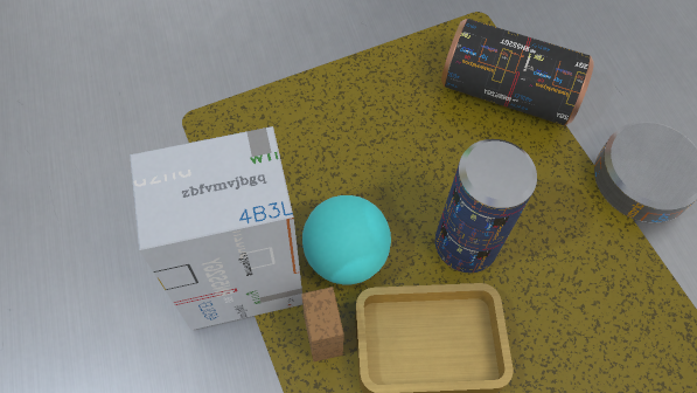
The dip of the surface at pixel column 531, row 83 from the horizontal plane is 49°.
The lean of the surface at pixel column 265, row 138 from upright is 90°.
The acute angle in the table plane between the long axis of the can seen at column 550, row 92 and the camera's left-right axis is 22°.
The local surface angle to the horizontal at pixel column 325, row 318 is 0°.
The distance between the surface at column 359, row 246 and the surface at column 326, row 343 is 73 mm.
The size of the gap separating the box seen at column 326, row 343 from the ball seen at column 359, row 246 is 14 mm.
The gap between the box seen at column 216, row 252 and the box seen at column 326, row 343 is 11 mm.
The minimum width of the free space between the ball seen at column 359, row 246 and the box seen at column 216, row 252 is 8 mm.
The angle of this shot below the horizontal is 64°.
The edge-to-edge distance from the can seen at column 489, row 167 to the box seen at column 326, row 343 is 100 mm.
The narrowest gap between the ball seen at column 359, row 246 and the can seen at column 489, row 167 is 40 mm.
